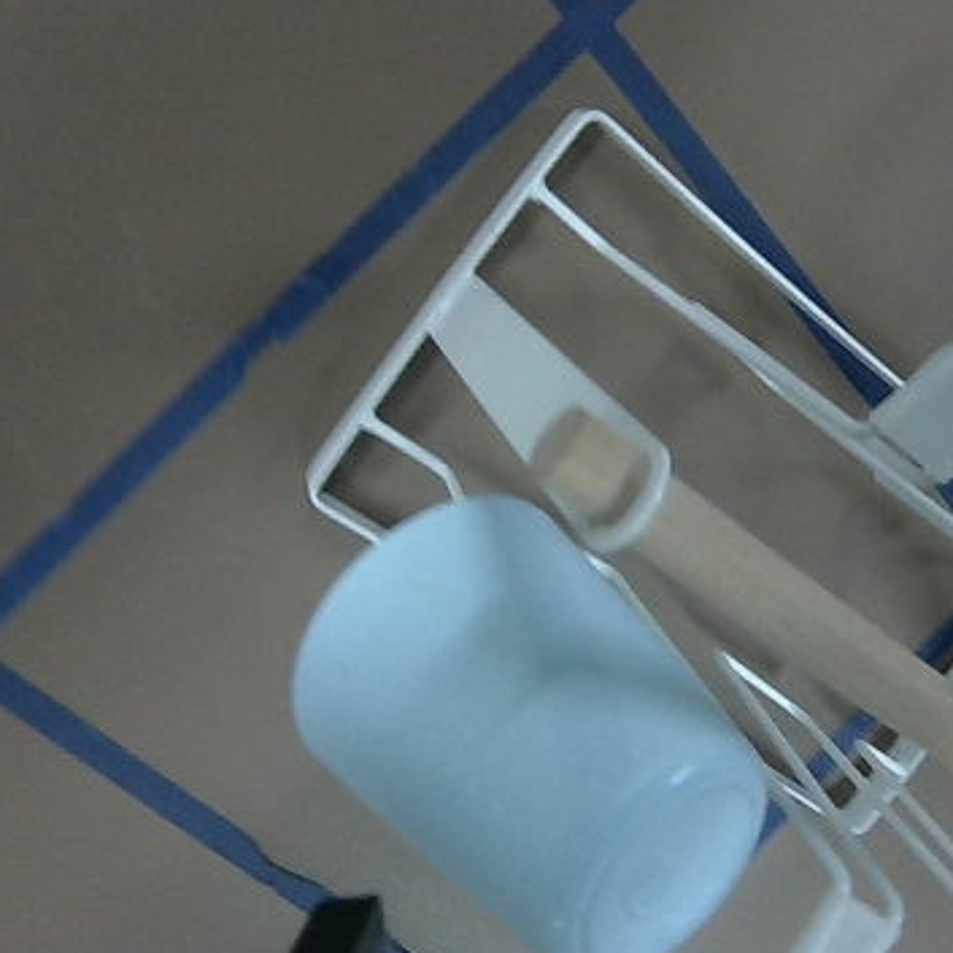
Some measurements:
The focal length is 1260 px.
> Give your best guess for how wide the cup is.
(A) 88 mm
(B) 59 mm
B
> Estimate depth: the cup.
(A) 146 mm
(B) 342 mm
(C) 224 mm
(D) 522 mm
C
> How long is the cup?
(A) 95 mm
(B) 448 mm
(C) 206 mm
A
